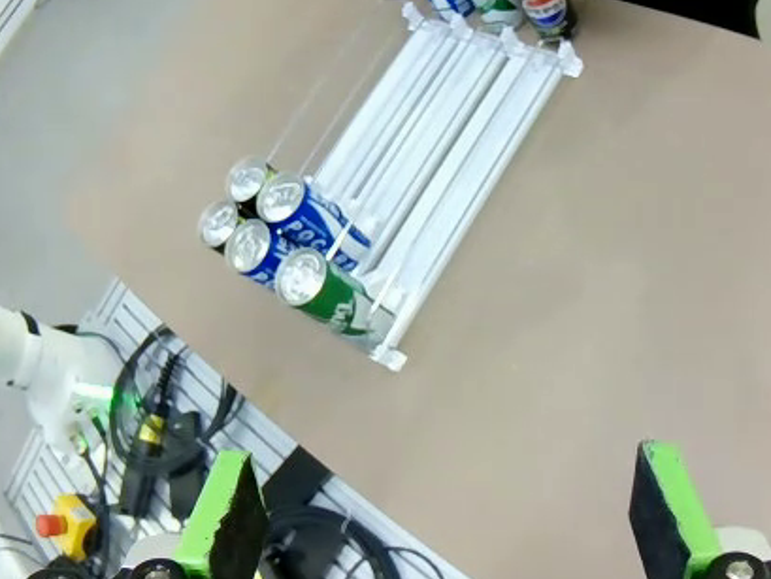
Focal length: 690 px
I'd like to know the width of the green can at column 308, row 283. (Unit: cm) Close to 4.9 cm.
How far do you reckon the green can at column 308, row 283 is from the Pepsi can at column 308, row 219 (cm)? Somewhere around 8.3 cm.
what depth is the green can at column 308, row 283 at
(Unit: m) About 0.561 m from the camera.
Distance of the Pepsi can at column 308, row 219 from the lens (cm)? Close to 62.1 cm.
